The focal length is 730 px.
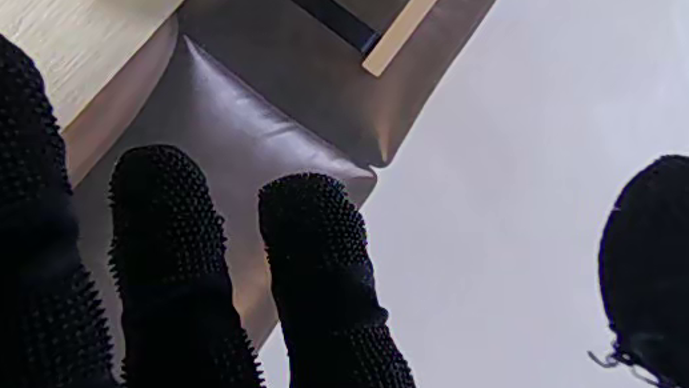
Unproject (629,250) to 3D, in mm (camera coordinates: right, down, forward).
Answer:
(28, 6, 81)

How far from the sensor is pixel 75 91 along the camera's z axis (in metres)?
0.513

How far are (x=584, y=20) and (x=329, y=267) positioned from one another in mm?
627

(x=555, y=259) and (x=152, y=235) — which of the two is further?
(x=555, y=259)

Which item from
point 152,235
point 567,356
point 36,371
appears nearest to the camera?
point 36,371

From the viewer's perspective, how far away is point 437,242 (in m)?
0.591

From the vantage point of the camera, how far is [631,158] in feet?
2.122

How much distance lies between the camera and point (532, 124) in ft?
2.096

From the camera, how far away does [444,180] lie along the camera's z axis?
1.994 ft

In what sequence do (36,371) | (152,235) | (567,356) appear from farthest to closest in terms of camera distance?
(567,356) → (152,235) → (36,371)

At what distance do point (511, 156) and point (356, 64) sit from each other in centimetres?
14.5

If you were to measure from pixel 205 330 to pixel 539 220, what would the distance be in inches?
20.94

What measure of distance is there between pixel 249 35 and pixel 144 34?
0.090 metres

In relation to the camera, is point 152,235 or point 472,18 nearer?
point 152,235

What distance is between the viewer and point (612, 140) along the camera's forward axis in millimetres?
651

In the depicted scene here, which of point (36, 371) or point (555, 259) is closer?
point (36, 371)

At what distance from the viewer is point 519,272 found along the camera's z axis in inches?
23.35

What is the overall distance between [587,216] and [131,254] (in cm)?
55.4

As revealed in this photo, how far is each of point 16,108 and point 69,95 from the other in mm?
476

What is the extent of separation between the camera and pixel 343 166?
592mm

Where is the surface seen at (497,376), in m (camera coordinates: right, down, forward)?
(0.108, 0.134, 0.567)

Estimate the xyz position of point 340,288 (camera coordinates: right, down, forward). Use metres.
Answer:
(-0.001, 0.015, 0.117)

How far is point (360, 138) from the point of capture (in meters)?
0.607
